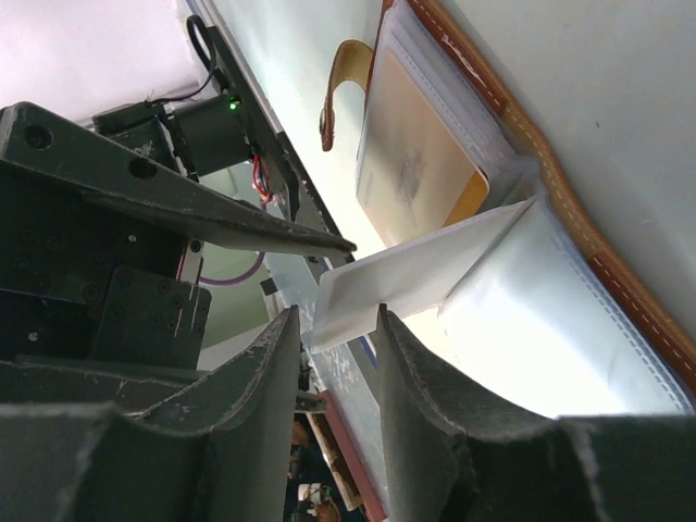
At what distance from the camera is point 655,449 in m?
0.032

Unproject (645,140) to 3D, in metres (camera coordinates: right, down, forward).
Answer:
(0.058, -0.023, 0.091)

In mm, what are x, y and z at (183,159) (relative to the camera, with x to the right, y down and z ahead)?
(-144, -88, 405)

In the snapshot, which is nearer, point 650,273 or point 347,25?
point 650,273

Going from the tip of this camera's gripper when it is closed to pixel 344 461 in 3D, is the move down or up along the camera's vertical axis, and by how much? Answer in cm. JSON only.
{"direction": "down", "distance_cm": 27.8}

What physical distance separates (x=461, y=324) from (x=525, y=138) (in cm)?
7.9

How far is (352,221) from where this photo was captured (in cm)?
28.7

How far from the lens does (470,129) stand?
0.120 m

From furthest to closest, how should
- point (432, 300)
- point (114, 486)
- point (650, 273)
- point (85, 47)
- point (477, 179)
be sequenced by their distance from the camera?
point (85, 47) > point (432, 300) > point (477, 179) > point (650, 273) > point (114, 486)

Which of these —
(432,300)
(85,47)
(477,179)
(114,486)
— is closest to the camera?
(114,486)

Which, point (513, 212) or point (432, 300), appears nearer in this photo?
point (513, 212)

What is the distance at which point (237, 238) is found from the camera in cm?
17.8

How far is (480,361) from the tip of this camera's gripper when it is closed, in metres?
0.060

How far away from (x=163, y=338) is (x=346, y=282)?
0.356ft

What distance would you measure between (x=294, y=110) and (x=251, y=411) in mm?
270

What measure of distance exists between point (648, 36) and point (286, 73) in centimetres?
24.5

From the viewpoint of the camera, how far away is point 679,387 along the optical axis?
98 mm

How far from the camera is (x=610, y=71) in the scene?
0.301 feet

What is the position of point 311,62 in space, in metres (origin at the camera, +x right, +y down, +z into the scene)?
(-0.019, -0.104, 0.246)

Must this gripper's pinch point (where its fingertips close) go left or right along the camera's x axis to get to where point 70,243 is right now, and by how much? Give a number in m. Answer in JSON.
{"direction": "left", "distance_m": 0.098}

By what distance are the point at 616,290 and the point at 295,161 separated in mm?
289

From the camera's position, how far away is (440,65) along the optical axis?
4.99 inches

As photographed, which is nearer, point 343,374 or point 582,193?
point 582,193

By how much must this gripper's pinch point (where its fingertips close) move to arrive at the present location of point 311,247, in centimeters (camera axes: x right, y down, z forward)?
(-1.0, -2.2, 2.2)

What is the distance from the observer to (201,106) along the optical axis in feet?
1.324

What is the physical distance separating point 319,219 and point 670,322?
27.5 centimetres

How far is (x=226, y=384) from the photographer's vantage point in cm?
8.4
